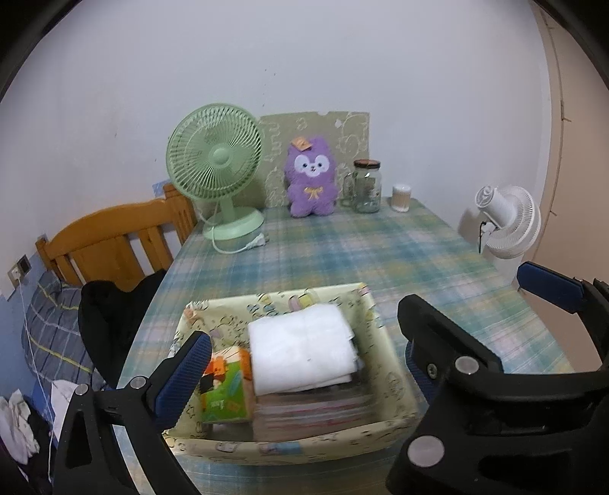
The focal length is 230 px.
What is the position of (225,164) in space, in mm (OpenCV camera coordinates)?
(-167, -207, 424)

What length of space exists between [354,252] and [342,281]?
0.10 metres

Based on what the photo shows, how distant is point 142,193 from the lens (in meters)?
0.60

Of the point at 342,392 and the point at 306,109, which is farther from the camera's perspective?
the point at 306,109

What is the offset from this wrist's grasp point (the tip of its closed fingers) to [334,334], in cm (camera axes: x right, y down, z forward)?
(2.4, 2.4, 6.6)

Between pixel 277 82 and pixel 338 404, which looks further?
pixel 277 82

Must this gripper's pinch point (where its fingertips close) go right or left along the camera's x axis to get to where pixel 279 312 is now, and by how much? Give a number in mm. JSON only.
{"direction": "left", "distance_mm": 29}

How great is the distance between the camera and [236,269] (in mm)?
453

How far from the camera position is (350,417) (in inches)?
6.49

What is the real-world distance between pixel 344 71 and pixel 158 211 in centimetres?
69.8

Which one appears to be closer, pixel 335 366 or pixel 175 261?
pixel 335 366

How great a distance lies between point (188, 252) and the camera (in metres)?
0.52

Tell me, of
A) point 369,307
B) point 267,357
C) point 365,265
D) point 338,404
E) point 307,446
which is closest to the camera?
point 307,446

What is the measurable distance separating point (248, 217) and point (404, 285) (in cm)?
42.7

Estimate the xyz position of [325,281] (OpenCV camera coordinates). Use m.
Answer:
(0.031, 0.025, 0.405)

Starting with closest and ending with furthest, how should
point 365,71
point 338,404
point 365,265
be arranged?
point 338,404
point 365,265
point 365,71

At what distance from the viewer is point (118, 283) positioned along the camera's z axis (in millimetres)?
738

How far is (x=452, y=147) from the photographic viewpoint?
25.04 inches

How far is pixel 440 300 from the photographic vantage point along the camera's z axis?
33.9 cm

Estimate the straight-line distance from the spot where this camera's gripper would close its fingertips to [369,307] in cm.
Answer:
10.5

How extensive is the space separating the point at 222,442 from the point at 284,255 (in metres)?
0.39

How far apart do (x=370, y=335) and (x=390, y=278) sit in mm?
214

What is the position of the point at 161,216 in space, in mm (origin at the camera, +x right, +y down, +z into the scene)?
(-465, -158, 631)

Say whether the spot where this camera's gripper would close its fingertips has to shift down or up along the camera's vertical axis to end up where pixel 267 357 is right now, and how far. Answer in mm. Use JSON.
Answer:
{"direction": "down", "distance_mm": 45}

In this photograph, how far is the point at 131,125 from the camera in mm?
467

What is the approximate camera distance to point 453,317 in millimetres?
307

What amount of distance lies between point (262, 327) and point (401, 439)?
0.19 meters
